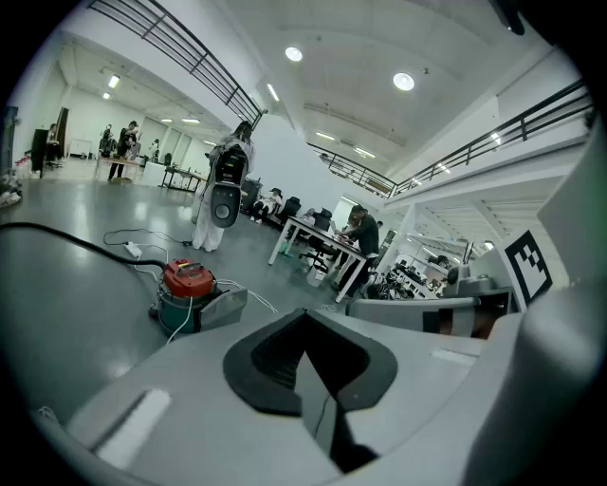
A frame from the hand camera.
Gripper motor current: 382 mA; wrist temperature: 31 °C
So how far away from us is the vacuum cleaner at <187, 282> in this picture? (in metres) A rough figure will do. Leave out the unit. -> 0.5
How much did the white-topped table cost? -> I can't tell from the photo.
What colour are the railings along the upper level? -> The railings along the upper level are black.
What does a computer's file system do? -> A file system organises how data is stored, named and found on a storage drive.
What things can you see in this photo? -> I can see a black gripper, a red and teal vacuum cleaner, tables, several people, a black and white marker, railings and ceiling lights.
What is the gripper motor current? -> It is 382 mA.
